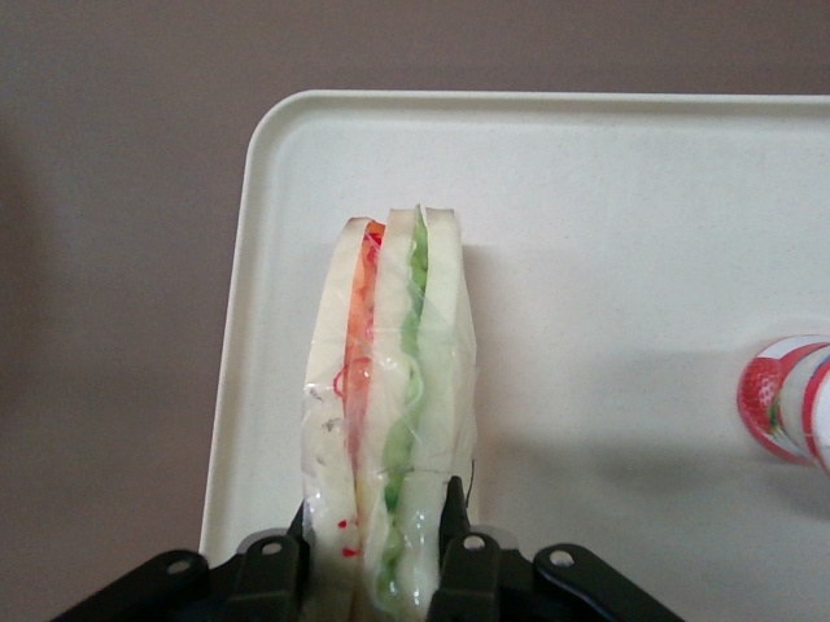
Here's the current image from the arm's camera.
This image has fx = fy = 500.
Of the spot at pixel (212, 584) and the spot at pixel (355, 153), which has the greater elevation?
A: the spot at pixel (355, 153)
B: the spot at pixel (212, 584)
B
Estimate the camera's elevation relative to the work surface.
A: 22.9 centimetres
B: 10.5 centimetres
A
